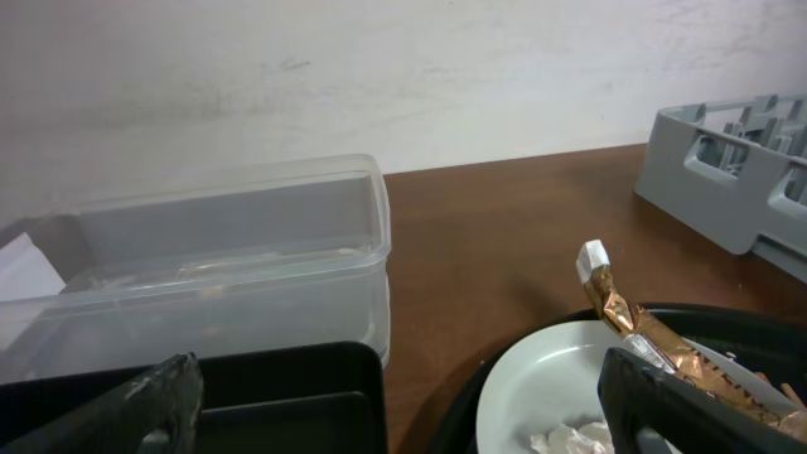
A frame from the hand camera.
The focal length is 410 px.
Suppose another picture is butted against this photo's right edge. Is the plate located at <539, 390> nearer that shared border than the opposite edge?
yes
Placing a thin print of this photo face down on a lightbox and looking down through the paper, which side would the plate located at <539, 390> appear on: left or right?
left
